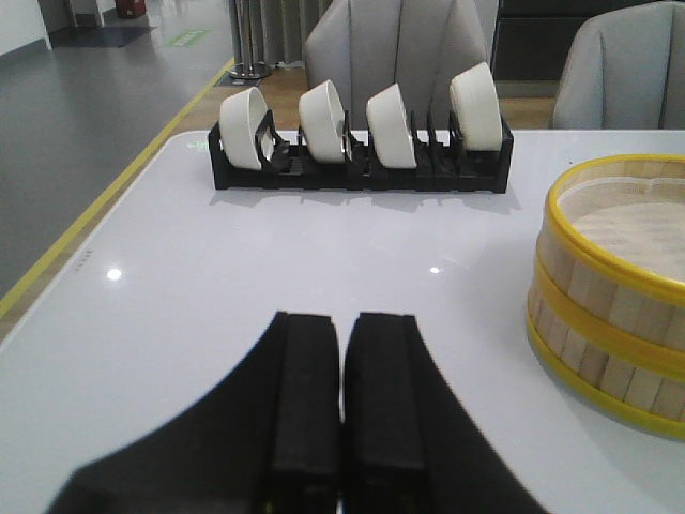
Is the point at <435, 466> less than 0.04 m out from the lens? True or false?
false
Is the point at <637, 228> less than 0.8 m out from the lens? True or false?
true
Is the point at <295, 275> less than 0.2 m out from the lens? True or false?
false
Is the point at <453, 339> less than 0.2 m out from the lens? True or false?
false
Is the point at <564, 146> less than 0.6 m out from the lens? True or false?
false
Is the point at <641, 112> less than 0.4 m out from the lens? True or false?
false
